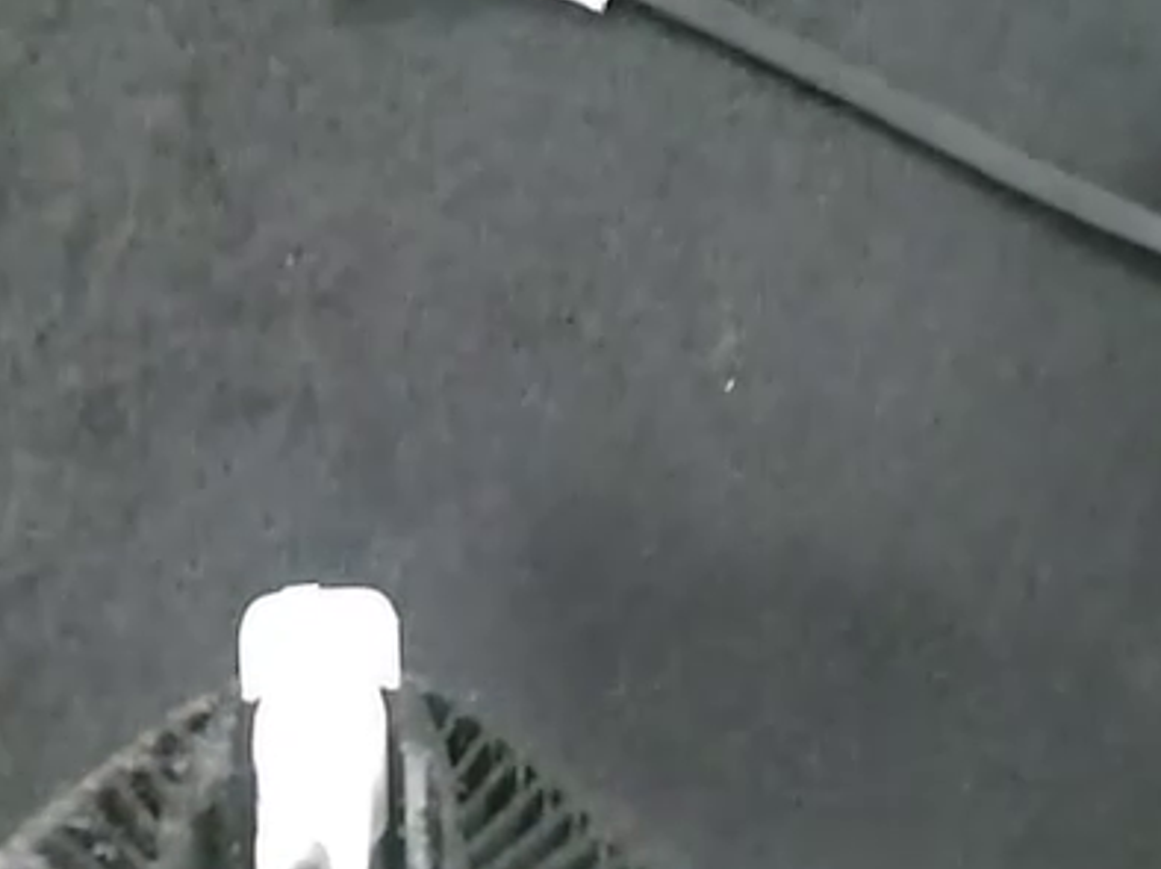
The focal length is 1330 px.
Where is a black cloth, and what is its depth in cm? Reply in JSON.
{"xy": [7, 269], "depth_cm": 17.4}
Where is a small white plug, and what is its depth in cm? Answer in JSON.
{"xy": [319, 652], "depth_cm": 12.2}
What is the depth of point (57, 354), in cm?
17.5
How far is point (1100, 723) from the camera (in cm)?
18.7
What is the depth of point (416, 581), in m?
0.180
